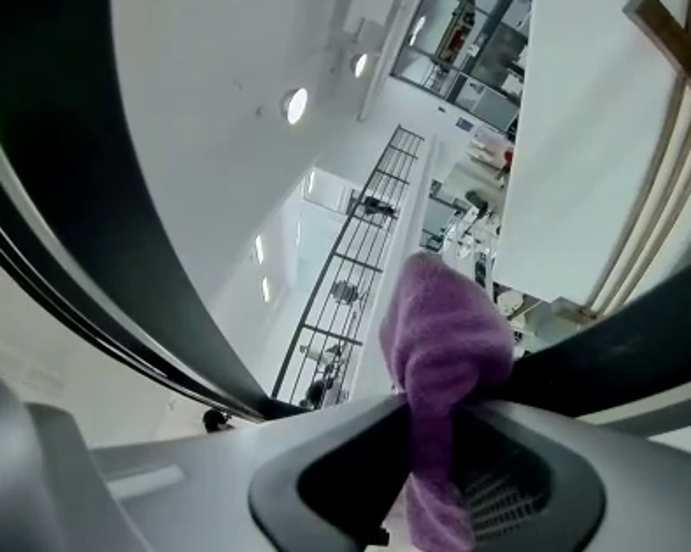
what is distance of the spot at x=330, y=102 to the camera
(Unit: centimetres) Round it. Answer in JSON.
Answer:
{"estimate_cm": 596}
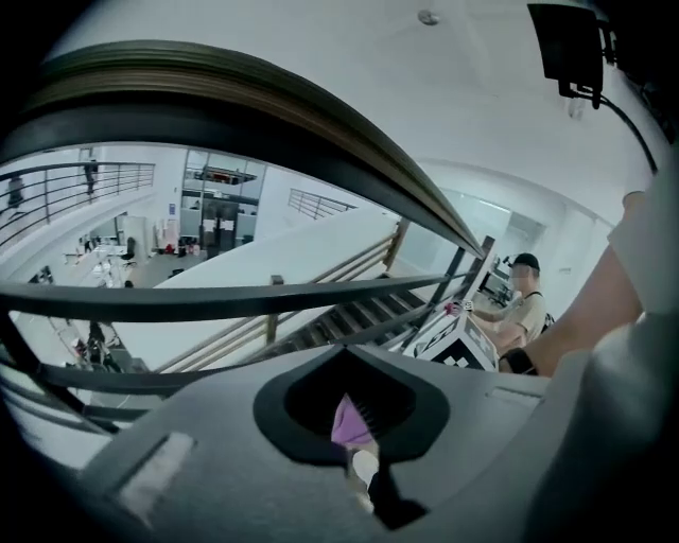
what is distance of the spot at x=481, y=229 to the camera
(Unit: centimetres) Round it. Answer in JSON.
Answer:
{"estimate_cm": 301}
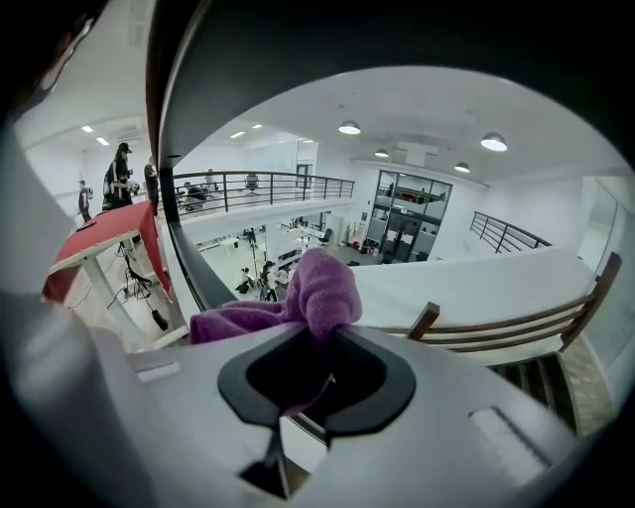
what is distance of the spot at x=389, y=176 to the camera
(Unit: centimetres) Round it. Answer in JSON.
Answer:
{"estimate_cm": 645}
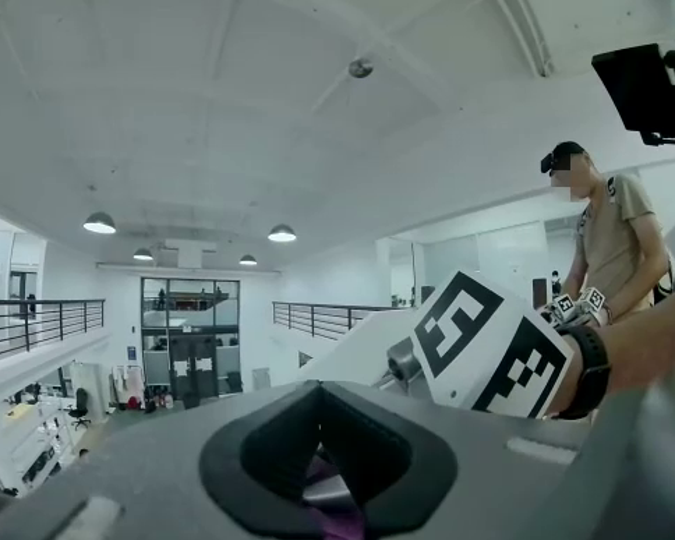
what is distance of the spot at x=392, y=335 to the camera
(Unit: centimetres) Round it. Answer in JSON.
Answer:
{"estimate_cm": 239}
